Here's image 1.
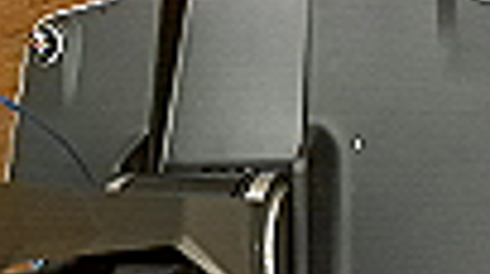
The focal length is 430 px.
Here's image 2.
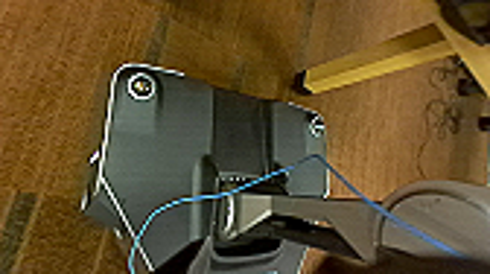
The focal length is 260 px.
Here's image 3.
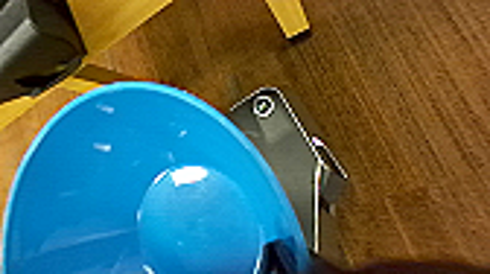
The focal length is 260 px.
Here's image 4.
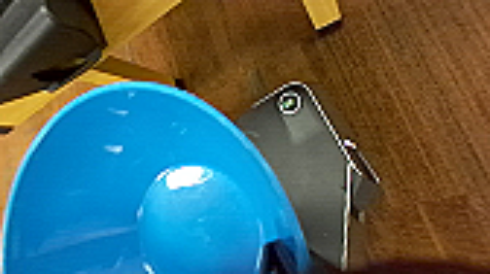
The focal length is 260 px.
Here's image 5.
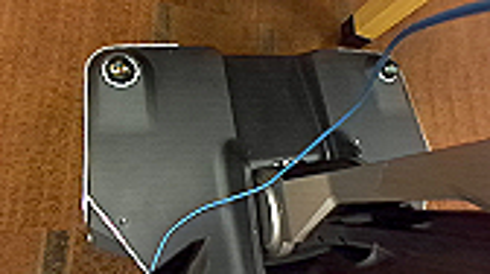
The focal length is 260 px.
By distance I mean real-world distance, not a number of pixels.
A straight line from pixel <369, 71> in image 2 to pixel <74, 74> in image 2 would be 948 mm long.
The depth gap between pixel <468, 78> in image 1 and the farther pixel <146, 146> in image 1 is 126 mm.
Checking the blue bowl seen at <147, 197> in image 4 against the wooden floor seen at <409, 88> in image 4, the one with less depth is the blue bowl.
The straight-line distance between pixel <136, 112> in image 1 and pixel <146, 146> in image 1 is 44 mm.
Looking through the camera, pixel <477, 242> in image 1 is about 354 mm away.
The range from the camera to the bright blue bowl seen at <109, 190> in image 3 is 190 mm.
